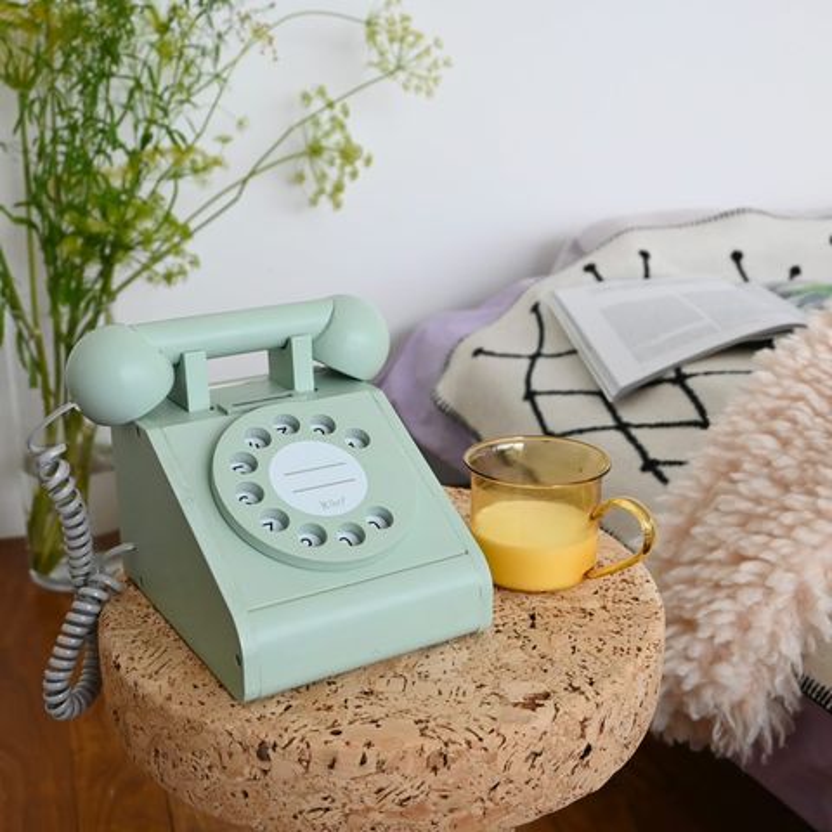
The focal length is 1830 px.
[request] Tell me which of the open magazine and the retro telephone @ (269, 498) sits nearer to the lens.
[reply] The retro telephone.
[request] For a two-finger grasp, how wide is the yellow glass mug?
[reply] 10.7 centimetres.
